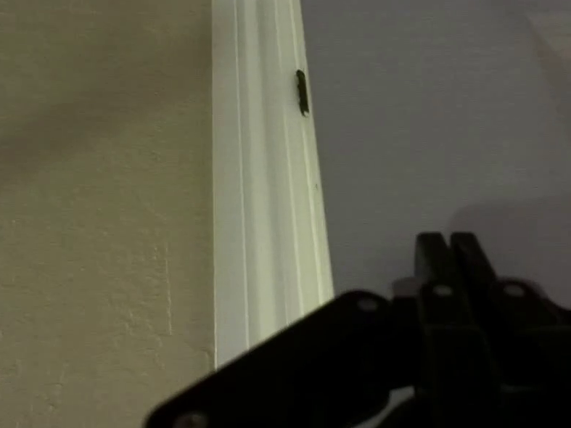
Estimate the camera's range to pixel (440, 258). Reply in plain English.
Seen from the camera, pixel (440, 258) lies at a depth of 0.147 m.
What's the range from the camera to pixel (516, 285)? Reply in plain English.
The picture puts pixel (516, 285) at a depth of 0.129 m.
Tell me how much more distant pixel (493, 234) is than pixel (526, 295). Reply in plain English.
Pixel (493, 234) is more remote from the camera than pixel (526, 295) by 0.048 m.
